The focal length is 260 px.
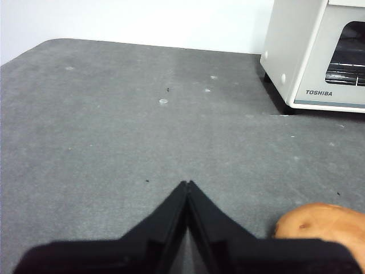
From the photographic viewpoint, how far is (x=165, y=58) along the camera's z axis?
0.64 m

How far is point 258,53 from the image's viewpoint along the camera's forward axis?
746 millimetres

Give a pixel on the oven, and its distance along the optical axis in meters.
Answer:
(319,51), 0.363 meters

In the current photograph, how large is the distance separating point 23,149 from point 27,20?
551 mm

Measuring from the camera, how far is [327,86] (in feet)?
1.29

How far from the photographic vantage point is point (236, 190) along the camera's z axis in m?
0.29

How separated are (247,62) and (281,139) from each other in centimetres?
33.8

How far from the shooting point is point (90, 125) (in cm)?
37.8

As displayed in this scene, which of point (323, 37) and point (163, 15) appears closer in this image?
point (323, 37)

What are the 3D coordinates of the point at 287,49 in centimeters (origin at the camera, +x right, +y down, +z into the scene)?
(16.6, -14.6, 43.2)

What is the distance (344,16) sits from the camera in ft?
1.09

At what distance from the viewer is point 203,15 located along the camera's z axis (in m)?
0.69

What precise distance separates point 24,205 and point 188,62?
48.4cm

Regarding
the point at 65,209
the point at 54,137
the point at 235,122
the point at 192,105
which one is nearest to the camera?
the point at 65,209

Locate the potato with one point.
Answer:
(325, 226)

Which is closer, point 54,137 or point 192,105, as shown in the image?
point 54,137

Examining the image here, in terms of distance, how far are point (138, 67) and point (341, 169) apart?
1.448 feet

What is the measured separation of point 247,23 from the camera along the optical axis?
0.70 metres

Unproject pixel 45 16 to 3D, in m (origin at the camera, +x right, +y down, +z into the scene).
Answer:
(-0.378, -0.324, 0.697)
